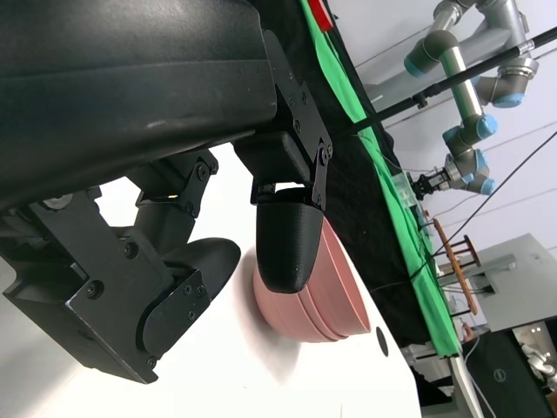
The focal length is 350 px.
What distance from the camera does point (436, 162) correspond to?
2.12 m

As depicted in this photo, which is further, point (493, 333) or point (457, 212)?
point (457, 212)

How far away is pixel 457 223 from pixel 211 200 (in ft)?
7.43

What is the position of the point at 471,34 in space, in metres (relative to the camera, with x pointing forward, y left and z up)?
(1.780, -0.979, 0.909)

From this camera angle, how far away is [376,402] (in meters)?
0.51

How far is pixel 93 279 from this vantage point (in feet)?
0.25

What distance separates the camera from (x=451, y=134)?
4.420 ft

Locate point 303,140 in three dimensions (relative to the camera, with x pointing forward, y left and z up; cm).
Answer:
(12.5, -0.7, 2.5)

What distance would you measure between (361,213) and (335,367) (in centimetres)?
61.0

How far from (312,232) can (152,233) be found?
59mm

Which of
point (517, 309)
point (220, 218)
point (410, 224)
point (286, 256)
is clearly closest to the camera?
point (286, 256)

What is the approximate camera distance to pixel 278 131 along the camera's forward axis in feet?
0.39

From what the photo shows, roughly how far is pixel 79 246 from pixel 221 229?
0.792 feet

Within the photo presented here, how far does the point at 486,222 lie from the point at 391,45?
130.2 cm

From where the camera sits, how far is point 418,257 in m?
1.08

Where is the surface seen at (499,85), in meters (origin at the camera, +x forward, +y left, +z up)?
(1.660, -1.048, 0.598)

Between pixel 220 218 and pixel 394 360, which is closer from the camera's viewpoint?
pixel 220 218

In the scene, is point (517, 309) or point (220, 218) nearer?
point (220, 218)

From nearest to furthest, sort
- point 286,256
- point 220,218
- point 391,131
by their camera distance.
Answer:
1. point 286,256
2. point 220,218
3. point 391,131

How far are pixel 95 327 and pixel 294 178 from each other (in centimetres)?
8.1

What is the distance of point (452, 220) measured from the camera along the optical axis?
2231mm

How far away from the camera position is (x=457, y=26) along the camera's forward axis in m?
1.78

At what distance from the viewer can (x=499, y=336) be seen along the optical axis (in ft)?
4.94
